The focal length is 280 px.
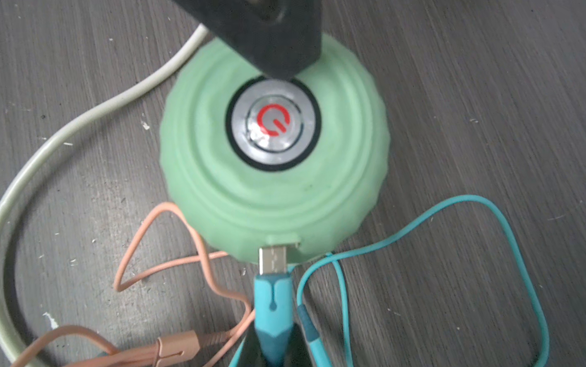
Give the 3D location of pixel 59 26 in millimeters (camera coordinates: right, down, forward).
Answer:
(-179, -112, 208)

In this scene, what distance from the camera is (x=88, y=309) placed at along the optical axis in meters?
0.179

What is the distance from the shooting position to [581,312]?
184 mm

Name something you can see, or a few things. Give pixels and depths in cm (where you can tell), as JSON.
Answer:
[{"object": "mint green grinder", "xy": [272, 194], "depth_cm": 8.0}, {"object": "teal USB plug", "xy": [272, 305], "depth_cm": 7.7}, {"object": "peach cables", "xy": [169, 351]}, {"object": "silver button", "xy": [272, 127], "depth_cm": 8.1}, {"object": "charging port", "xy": [280, 251], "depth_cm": 8.1}]

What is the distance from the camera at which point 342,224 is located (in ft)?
0.274

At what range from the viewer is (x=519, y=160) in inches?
7.79

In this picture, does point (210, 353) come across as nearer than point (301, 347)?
No

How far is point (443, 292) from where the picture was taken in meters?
0.184

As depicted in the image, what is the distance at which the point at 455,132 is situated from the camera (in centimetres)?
20.0

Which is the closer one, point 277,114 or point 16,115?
point 277,114

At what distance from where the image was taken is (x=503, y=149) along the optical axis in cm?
19.9

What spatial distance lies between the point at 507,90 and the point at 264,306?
231 mm

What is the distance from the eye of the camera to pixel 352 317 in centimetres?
18.1

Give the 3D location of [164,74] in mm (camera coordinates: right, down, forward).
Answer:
(-93, -74, 198)

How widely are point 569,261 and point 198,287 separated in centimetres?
24.6

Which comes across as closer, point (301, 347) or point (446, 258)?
point (301, 347)

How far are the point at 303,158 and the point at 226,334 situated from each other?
0.452 ft

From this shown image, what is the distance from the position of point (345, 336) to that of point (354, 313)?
0.047 ft
